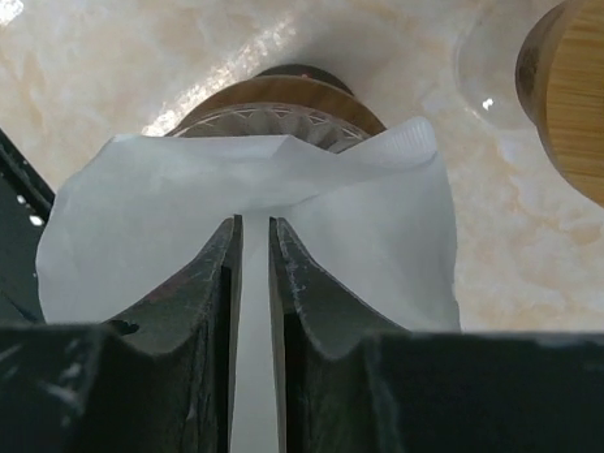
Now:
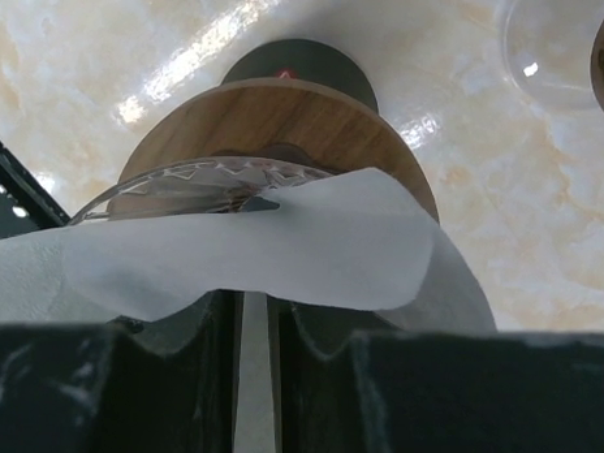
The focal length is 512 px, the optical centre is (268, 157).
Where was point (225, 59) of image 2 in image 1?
[223, 84]
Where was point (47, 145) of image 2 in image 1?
[64, 159]
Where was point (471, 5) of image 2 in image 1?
[428, 40]
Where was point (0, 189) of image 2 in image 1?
[20, 199]
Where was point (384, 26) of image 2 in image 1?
[357, 57]
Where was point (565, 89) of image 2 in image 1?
[509, 110]
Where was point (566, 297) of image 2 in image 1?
[524, 297]
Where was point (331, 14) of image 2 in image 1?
[312, 47]
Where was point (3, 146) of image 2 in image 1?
[24, 161]
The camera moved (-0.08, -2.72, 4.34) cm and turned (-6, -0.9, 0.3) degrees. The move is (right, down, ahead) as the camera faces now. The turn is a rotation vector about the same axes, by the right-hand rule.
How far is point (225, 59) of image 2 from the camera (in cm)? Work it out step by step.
Same point in image 1: (223, 84)
Lens distortion: small
Corrected for the turn = (223, 84) rotated by (6, 0.9, -0.3) degrees = (230, 29)
Parallax in y = 29 - 59 = -30 px
Pixels from centre = 29 - 157 = -128 px
Depth = (focal length × move down - pixels from centre × move ahead) / parallax = (512 × (-2.72) - (-128) × 4.34) / (-30) = (-1392.64 - (-555.52)) / (-30) = -837.12 / (-30) = 27.9 cm
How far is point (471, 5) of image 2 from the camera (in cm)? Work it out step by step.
Same point in image 1: (428, 40)
Lens distortion: small
Corrected for the turn = (428, 40) rotated by (6, 0.9, -0.3) degrees = (441, -20)
Parallax in x = 441 - 471 = -30 px
Pixels from centre = 441 - 268 = 173 px
Depth = (focal length × move right - pixels from centre × move ahead) / parallax = (512 × (-0.08) - 173 × 4.34) / (-30) = (-40.96 - 750.82) / (-30) = -791.78 / (-30) = 26.4 cm
